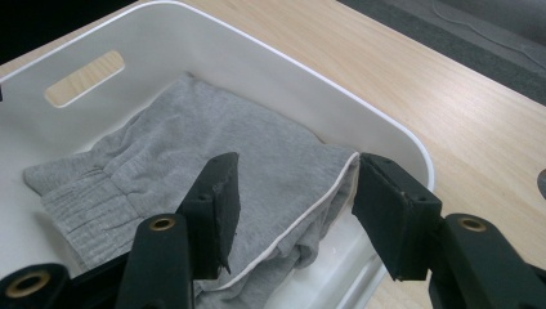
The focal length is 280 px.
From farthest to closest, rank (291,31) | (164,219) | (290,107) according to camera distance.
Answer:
(291,31) → (290,107) → (164,219)

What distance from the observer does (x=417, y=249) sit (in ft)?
0.24

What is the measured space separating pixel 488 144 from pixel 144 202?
31.2 centimetres

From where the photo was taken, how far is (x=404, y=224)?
7.2 cm

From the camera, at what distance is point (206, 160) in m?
0.24

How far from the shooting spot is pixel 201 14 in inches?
9.36

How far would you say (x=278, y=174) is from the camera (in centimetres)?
20.5

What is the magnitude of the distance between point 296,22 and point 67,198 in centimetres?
33.0

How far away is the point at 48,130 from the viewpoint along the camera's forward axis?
244 mm

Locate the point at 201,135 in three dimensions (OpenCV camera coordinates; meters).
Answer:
(-0.067, -0.017, 0.263)

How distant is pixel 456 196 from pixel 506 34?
1.57 meters

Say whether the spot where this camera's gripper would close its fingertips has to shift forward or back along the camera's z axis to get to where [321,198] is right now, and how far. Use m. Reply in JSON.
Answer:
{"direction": "forward", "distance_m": 0.067}

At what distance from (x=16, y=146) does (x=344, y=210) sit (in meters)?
0.28

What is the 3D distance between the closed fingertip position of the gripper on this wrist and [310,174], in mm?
79

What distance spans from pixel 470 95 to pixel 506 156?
7.7cm

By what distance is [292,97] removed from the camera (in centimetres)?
22.4

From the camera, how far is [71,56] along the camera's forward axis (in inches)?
9.06

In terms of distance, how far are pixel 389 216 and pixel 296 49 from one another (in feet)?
1.02

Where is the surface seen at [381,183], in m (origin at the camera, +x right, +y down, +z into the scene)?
(0.032, 0.009, 0.083)

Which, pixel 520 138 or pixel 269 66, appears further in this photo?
pixel 520 138

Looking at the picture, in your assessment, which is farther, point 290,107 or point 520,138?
point 520,138

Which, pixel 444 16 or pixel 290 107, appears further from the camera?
pixel 444 16

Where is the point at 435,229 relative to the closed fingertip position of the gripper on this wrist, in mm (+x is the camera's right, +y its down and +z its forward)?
(33, 13, -42)

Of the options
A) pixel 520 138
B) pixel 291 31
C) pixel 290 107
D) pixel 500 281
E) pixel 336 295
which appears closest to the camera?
pixel 500 281

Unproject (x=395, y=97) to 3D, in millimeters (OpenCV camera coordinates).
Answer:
(135, -63, 306)

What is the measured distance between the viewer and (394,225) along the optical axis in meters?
0.08

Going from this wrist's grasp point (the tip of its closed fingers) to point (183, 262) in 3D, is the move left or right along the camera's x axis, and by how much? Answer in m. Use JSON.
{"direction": "left", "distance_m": 0.027}
